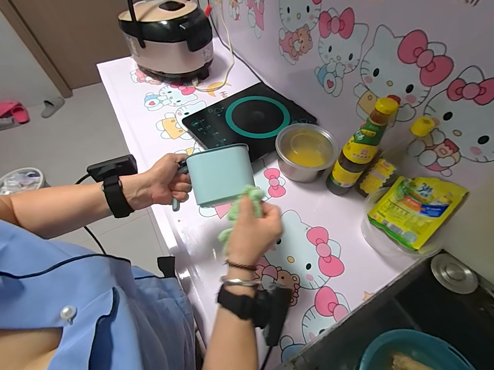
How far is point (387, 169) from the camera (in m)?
0.491
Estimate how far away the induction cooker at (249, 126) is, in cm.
73.1
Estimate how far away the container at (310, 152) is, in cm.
63.4
